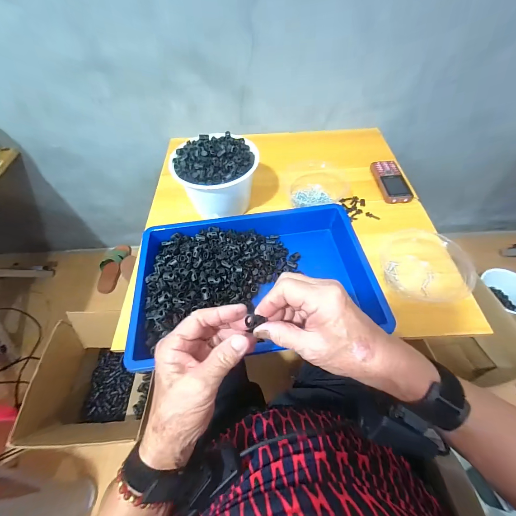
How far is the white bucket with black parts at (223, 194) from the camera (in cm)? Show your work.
Opposite edges: (168, 165), (258, 165)
Physical size parallel to the image plane ≈ 18.6 cm
Size in pixels = 258 − 168 = 90 px
Focal length ≈ 250 px
Distance = focal length × physical size / size in pixels = 250 × 18.6 / 90 = 51.7 cm
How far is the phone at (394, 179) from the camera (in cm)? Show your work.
Opposite edges: (381, 161), (402, 203)
Physical size parallel to the image plane ≈ 10.7 cm
Size in pixels = √((402 − 381)² + (203 − 161)²) = 47 px
Distance = focal length × physical size / size in pixels = 250 × 10.7 / 47 = 56.9 cm
